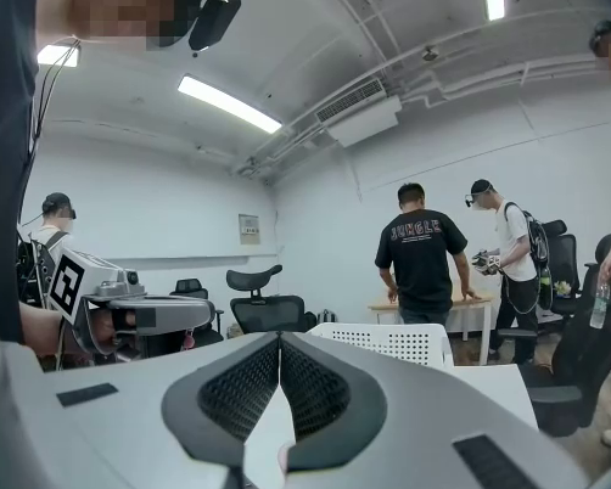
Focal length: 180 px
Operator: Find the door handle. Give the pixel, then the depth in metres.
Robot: I don't see any door handle in this image.
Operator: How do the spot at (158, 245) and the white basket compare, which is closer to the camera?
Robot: the white basket
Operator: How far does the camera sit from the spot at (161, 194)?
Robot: 2.1 m
